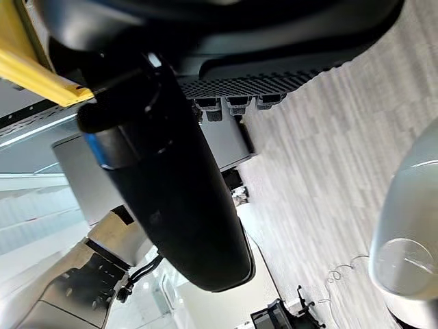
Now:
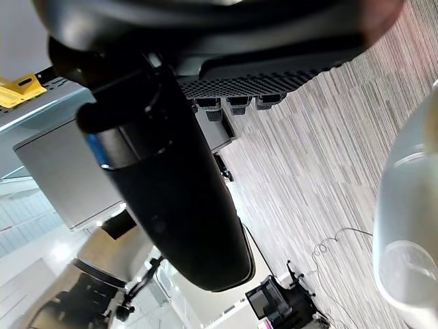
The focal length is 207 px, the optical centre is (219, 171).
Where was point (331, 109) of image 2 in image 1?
[354, 132]
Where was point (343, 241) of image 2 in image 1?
[358, 269]
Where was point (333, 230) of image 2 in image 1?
[349, 257]
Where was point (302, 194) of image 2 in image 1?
[318, 216]
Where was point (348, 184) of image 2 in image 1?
[367, 209]
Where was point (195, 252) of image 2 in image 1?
on the gripper
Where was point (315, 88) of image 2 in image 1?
[338, 111]
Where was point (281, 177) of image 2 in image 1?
[298, 197]
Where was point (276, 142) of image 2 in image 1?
[296, 161]
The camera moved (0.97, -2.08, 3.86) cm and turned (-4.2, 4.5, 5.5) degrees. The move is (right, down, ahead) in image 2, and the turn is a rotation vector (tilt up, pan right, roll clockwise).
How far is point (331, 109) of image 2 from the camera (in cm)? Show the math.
Same point in image 1: (354, 132)
Lens distortion: small
Without the rotation = (354, 132) rotated by (4.2, -4.5, -5.5) degrees = (329, 106)
Shift in y = 106 - 109 = -3 px, too small to triangulate
Depth by eye ≈ 85.9 cm
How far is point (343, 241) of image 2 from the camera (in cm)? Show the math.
Same point in image 1: (358, 269)
Lens distortion: small
Without the rotation = (358, 269) rotated by (4.2, -4.5, -5.5) degrees = (339, 235)
Shift in y = 235 - 241 = -6 px, too small to triangulate
Depth by eye ≈ 128.0 cm
